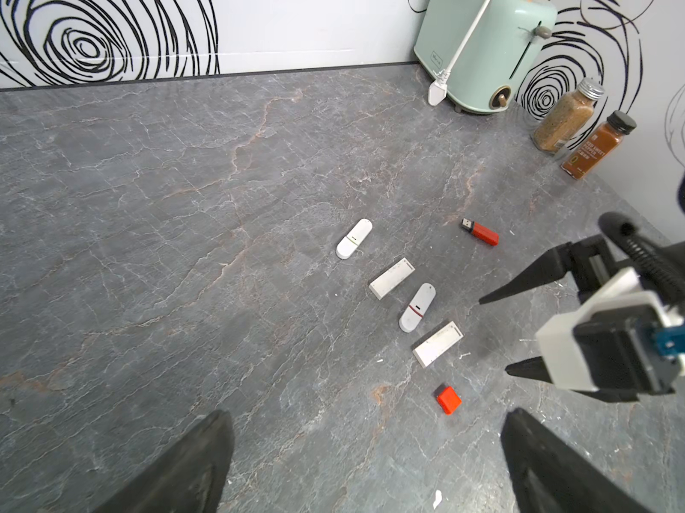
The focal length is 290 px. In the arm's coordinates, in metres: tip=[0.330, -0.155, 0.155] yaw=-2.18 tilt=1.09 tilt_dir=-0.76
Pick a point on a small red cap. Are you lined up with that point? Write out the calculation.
Small red cap: at (447, 399)
Where the gripper would land if it went straight down: (309, 448)
Error right in the picture ≈ 0.119 m
Error up in the picture ≈ 0.036 m
Picture right, in the arm's axes = (cos(yaw), sin(yaw)) = (cos(-2.18), sin(-2.18)) = (-0.572, -0.820)
Picture up, in the arm's axes = (-sin(yaw), cos(yaw)) = (0.820, -0.572)
Move = error right · picture right + error up · picture up = 0.119 · (-0.572, -0.820) + 0.036 · (0.820, -0.572) = (-0.039, -0.118) m
New position = tip + move = (0.330, -0.155) + (-0.039, -0.118) = (0.291, -0.273) m
Length of the move = √((-0.039)² + (-0.118)²) = 0.124 m
Lined up (within 0.02 m)? 0.124 ≥ 0.02, so no
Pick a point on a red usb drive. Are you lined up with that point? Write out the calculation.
Red usb drive: at (481, 232)
Where the gripper would land if it went straight down: (309, 448)
Error right in the picture ≈ 0.199 m
Error up in the picture ≈ 0.230 m
Picture right, in the arm's axes = (cos(yaw), sin(yaw)) = (cos(-2.18), sin(-2.18)) = (-0.572, -0.820)
Picture up, in the arm's axes = (-sin(yaw), cos(yaw)) = (0.820, -0.572)
Move = error right · picture right + error up · picture up = 0.199 · (-0.572, -0.820) + 0.230 · (0.820, -0.572) = (0.075, -0.295) m
New position = tip + move = (0.330, -0.155) + (0.075, -0.295) = (0.405, -0.450) m
Length of the move = √(0.075² + (-0.295)²) = 0.304 m
Lined up (within 0.02 m)? 0.304 ≥ 0.02, so no
